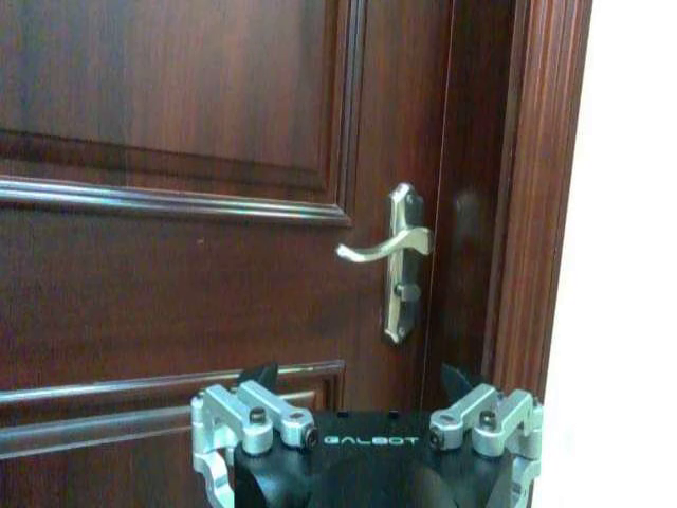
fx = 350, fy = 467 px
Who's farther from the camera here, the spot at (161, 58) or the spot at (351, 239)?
The spot at (351, 239)
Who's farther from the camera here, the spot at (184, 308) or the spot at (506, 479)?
The spot at (184, 308)
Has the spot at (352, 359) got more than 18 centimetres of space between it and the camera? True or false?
True
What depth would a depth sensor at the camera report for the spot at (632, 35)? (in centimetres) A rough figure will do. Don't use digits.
Forty centimetres
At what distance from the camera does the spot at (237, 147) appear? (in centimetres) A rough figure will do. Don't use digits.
Thirty-five centimetres
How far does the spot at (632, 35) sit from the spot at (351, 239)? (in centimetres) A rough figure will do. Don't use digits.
Thirty-seven centimetres
